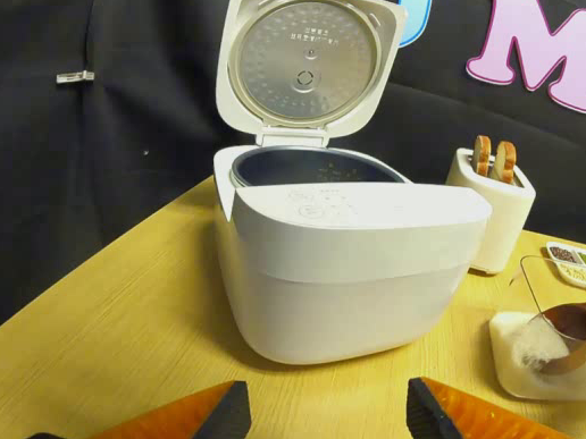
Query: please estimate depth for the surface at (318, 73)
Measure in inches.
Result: 18
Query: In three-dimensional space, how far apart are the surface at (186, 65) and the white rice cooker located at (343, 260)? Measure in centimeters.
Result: 74
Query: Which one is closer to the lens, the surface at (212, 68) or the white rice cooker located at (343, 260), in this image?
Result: white rice cooker located at (343, 260)
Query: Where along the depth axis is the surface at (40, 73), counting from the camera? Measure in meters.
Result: 0.61
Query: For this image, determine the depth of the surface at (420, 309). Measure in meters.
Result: 0.31
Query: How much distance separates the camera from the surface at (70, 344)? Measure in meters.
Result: 0.31
